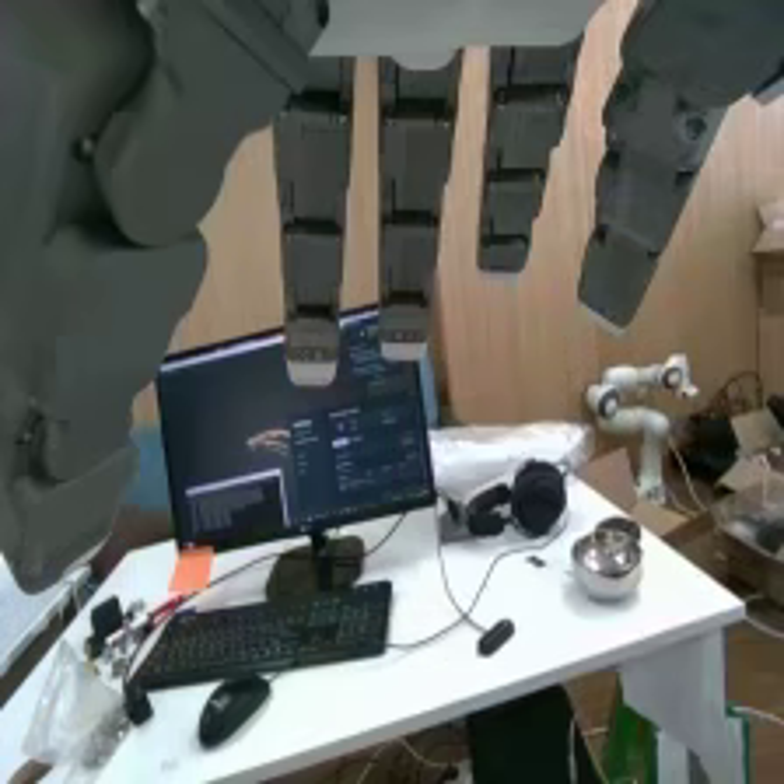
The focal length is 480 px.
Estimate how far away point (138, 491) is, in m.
2.33
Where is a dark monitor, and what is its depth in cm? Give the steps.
Position in the image: (253, 456)
Opposite edges: (165, 452), (420, 408)
Span in the image = √((420 - 165)² + (452 - 408)²) = 259 px
True span ≈ 53.0 cm
Depth = focal length · true span / span in the image = 480 · 53.0 / 259 = 98.2 cm
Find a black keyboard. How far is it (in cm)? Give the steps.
Position in the image: (348, 624)
Opposite edges: (148, 655), (386, 617)
Span in the image = √((386 - 148)² + (655 - 617)²) = 241 px
True span ≈ 42.9 cm
Depth = focal length · true span / span in the image = 480 · 42.9 / 241 = 85.4 cm
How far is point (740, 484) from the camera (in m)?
2.15
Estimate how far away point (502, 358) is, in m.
2.60
